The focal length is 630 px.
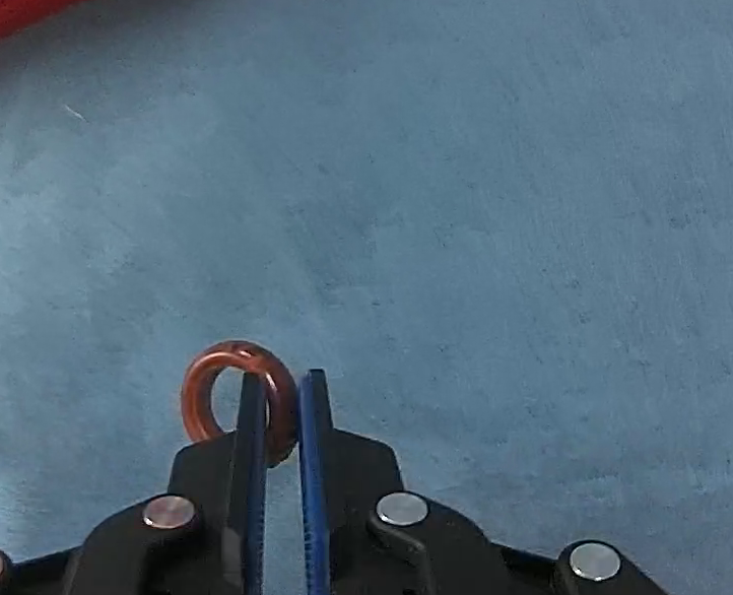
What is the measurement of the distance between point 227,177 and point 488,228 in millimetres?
80

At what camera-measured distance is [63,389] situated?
19.8 cm

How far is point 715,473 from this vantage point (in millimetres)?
143

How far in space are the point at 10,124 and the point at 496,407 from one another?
20.8 cm

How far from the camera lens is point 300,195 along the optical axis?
178 millimetres

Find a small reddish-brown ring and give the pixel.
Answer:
(224,386)

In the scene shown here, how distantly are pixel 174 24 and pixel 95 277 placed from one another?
0.09m

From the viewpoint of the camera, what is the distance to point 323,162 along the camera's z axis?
177 millimetres

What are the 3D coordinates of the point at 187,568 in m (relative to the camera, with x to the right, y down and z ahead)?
(-0.022, 0.036, 0.073)

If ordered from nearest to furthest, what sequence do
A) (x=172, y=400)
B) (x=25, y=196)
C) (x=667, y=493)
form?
(x=667, y=493) → (x=172, y=400) → (x=25, y=196)

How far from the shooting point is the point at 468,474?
0.16 metres

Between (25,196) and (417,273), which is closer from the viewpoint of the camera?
(417,273)

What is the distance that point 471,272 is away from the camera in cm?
16.4

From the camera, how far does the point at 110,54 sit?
201 millimetres

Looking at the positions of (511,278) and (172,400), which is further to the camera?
(172,400)

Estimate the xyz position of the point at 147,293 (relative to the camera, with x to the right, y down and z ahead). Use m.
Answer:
(-0.069, 0.000, 0.190)

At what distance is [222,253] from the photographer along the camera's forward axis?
184 millimetres

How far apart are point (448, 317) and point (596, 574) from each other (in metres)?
0.10
